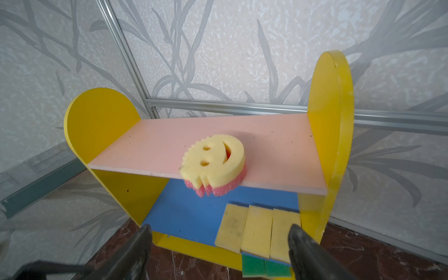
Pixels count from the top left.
First claim: the smiley sponge at x=212, y=169 is nearer the camera than the green sponge at x=254, y=269. Second claim: the green sponge at x=254, y=269 is nearer the camera than the smiley sponge at x=212, y=169. Which is true, the second claim or the first claim?
Answer: The first claim.
If the camera moved only as far as the green sponge at x=254, y=269 is away, would it still fall short of the smiley sponge at x=212, y=169?
Answer: No.
